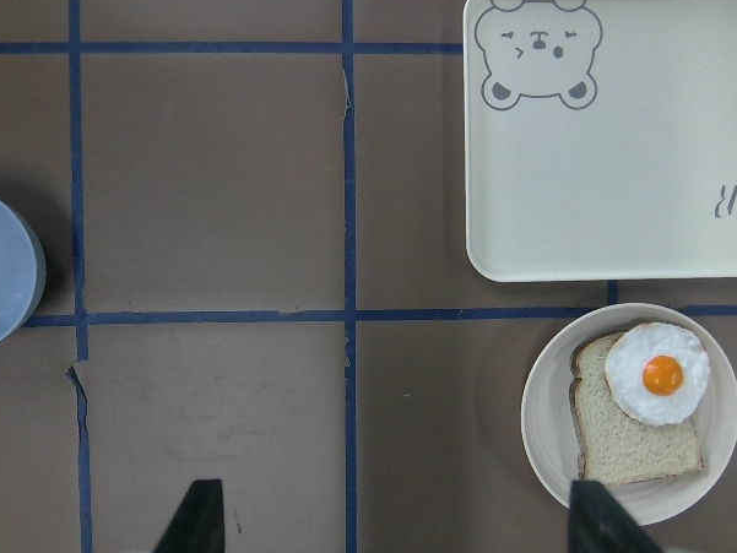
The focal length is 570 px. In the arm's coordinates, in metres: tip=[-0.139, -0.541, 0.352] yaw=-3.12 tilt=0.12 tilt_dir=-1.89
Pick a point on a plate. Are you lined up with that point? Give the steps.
Plate: at (547, 423)
Where the gripper would land: (349, 355)
Gap right in the picture ≈ 0.177 m
Gap up in the picture ≈ -0.065 m
Picture right, in the arm's axes = (cos(yaw), sin(yaw)) = (cos(-3.12), sin(-3.12)) = (-1.000, -0.022)
Picture up, in the arm's axes = (-sin(yaw), cos(yaw)) = (0.022, -1.000)
Move = gap right × picture right + gap up × picture up = 0.177 × (-1.000, -0.022) + (-0.065) × (0.022, -1.000) = (-0.178, 0.061) m
New position = tip + move = (-0.139, -0.541) + (-0.178, 0.061) = (-0.317, -0.480) m
Distance to move = √((-0.178)² + 0.061²) = 0.188 m
Lined up (within 0.02 m)? 0.188 ≥ 0.02, so no
